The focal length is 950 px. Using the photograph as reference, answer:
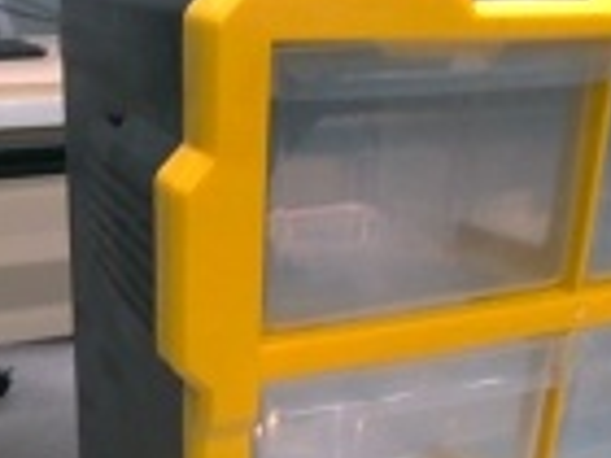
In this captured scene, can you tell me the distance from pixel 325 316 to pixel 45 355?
1.977m

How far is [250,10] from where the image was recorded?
0.229m

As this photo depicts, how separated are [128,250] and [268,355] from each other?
0.066 m

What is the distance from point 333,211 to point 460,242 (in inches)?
1.90

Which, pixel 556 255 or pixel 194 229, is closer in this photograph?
pixel 194 229

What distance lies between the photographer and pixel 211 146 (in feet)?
0.772

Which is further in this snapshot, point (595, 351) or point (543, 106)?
point (595, 351)

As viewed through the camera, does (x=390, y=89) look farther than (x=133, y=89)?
No

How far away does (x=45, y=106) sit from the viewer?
4.361ft

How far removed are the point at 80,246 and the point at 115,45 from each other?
0.094m

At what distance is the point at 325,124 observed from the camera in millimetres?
270

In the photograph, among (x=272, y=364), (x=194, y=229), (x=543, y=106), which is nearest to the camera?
(x=194, y=229)

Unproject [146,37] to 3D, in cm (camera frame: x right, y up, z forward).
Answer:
(-4.5, 5.4, 27.0)

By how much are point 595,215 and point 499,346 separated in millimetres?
55

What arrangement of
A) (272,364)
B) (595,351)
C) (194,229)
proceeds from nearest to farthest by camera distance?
1. (194,229)
2. (272,364)
3. (595,351)

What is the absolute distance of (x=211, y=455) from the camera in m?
0.267

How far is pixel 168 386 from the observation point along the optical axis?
11.08 inches

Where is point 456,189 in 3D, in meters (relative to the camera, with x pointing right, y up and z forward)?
(0.045, 0.011, 0.297)

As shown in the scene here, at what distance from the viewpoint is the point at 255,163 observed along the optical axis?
0.792 feet

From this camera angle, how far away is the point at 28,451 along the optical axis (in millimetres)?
1721

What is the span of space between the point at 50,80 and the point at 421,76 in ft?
4.003

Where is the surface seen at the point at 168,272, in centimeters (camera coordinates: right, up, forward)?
(-3.6, -1.2, 24.6)

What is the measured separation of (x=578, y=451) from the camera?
353mm
